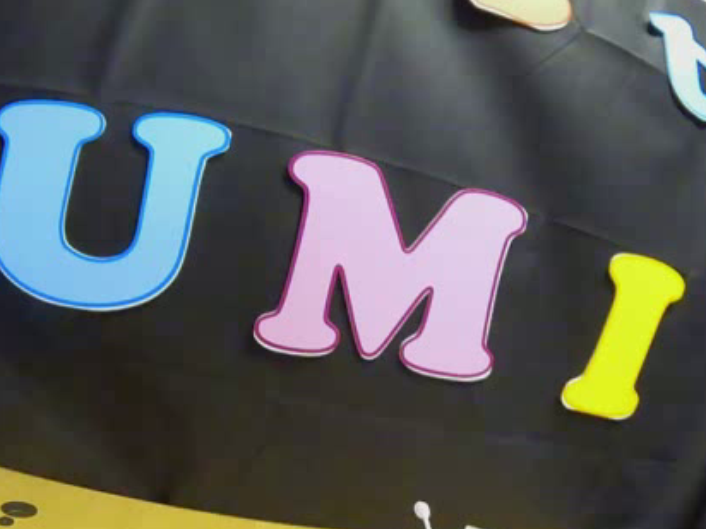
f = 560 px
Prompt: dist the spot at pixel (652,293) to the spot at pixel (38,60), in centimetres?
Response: Approx. 100.4 centimeters.

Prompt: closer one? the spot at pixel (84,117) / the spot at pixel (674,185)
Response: The spot at pixel (84,117).

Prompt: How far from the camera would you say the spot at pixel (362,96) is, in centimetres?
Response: Approx. 73.0 centimeters.

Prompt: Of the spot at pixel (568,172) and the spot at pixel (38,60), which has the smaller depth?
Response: The spot at pixel (38,60).

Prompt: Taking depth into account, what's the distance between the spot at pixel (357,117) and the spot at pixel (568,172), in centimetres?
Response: Approx. 32.4 centimeters.

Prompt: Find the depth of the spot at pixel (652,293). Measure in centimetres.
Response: Approx. 80.1 centimeters.

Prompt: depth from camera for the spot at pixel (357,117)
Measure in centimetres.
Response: Approx. 72.8 centimeters.

